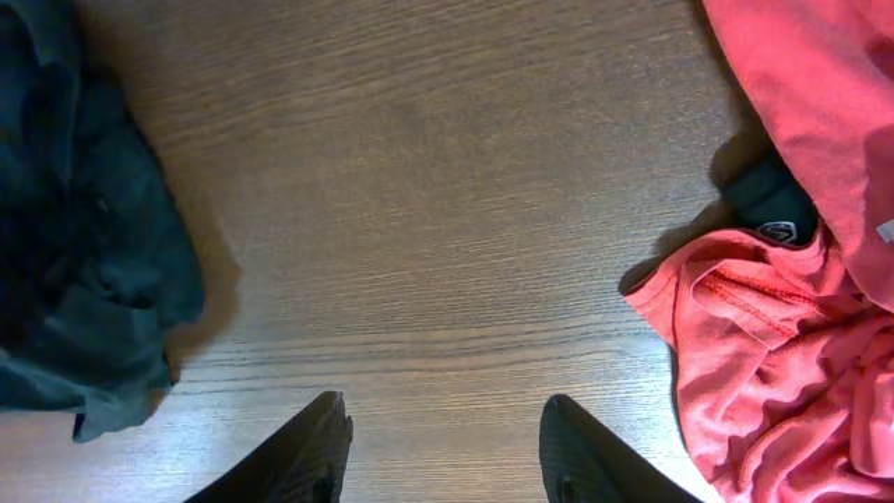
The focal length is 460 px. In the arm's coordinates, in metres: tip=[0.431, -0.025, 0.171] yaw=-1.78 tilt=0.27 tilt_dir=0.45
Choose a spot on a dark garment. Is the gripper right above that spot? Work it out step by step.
Dark garment: at (101, 280)
Spot straight below the gripper: (496, 246)
Offset right in the picture ≈ -0.247 m
Offset up in the picture ≈ -0.025 m
Picture right, in the arm's axes = (cos(yaw), sin(yaw)) = (cos(-1.78), sin(-1.78)) = (-0.208, -0.978)
Picture up, in the arm's axes = (-sin(yaw), cos(yaw)) = (0.978, -0.208)
Move = offset right × picture right + offset up × picture up = -0.247 × (-0.208, -0.978) + (-0.025) × (0.978, -0.208) = (0.027, 0.247) m
Target = tip + move = (0.431, -0.025) + (0.027, 0.247) = (0.458, 0.222) m
Distance to move = √(0.027² + 0.247²) = 0.248 m
Lined up (within 0.02 m)? 0.248 ≥ 0.02, so no
